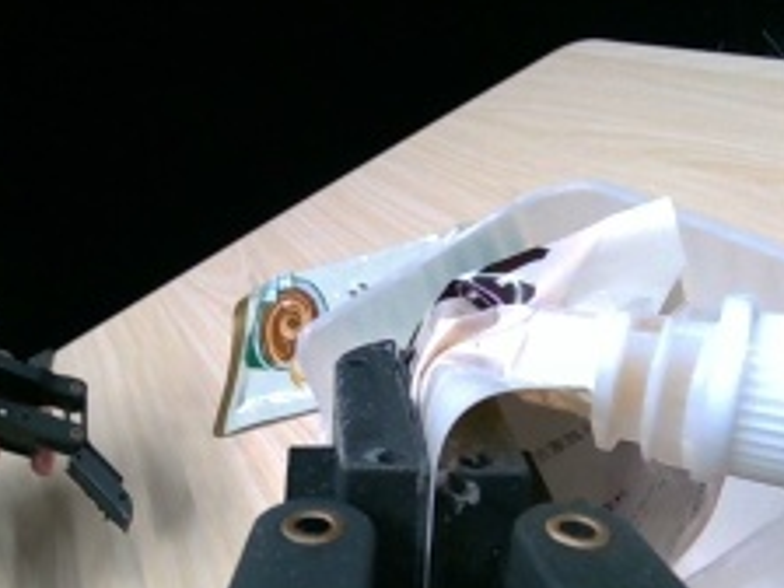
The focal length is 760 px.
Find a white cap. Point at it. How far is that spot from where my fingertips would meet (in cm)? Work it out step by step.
Where the fingertips would meet: at (384, 390), depth ~ 11.2 cm
White cap: at (775, 400), depth ~ 8.1 cm
Forward = object depth - fingertip depth = 8.1 - 11.2 = -3.1 cm
Right of the fingertips ~ 3.9 cm
Down from the fingertips ~ -0.1 cm
Total distance = sqrt(forward**2 + right**2 + down**2) = sqrt((-3.1)**2 + 3.9**2 + (-0.1)**2) = 5.0 cm
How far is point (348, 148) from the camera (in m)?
1.185
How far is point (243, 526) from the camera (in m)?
0.348
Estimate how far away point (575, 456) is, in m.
0.104
